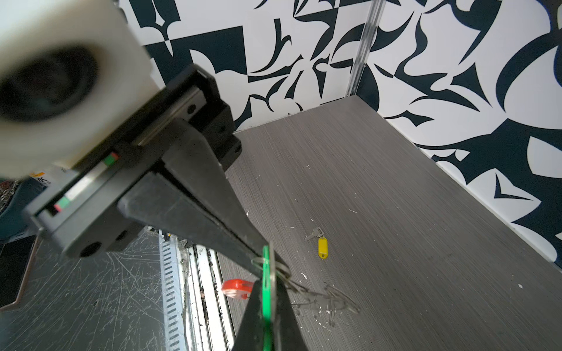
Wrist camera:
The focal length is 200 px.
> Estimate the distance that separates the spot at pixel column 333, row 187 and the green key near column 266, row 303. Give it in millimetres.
Roughly 550 millimetres in a straight line.
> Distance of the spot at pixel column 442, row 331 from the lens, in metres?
That's 0.386 metres.
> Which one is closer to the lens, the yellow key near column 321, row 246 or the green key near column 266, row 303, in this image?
The green key is nearer.
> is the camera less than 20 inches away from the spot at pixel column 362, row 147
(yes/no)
no
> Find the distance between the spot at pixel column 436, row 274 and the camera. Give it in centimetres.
The camera is 44.4 centimetres from the spot at pixel column 436, row 274.
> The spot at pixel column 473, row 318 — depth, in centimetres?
39.6 centimetres, roughly.
